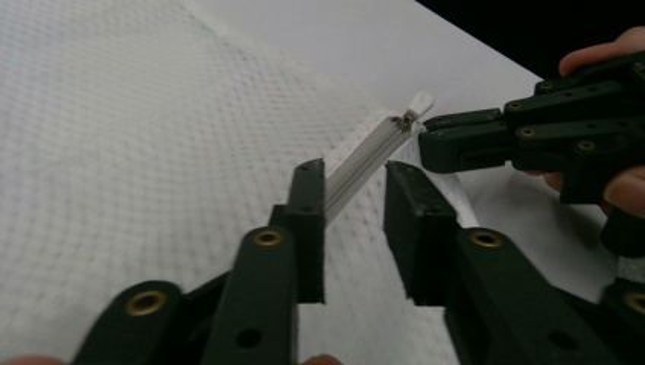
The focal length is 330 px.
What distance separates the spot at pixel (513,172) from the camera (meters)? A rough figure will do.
Approximately 0.23 meters.
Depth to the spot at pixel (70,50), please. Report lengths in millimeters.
Around 200 millimeters.
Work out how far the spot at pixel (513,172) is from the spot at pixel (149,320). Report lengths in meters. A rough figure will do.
About 0.25 meters, straight-line.
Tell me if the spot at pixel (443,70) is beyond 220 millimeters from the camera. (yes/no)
Yes
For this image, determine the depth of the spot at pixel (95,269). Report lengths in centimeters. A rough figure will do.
Roughly 13 centimeters from the viewpoint.
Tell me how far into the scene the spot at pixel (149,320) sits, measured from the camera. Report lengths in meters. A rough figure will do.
0.05 meters or so.
